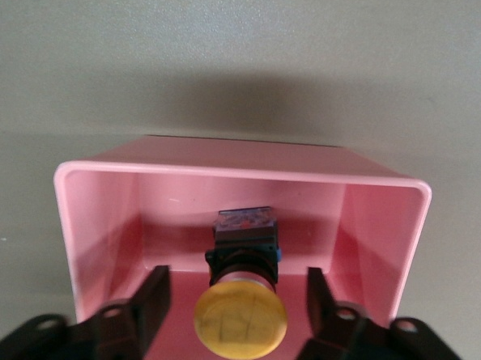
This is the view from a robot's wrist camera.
In the tool frame, the pink bin at pixel (97, 213) is offset from the fingertips by 6.1 centimeters to the left, 4.2 centimeters up and 2.1 centimeters back.
Distance from the fingertips to the yellow button at pixel (240, 320): 4.0 centimeters.
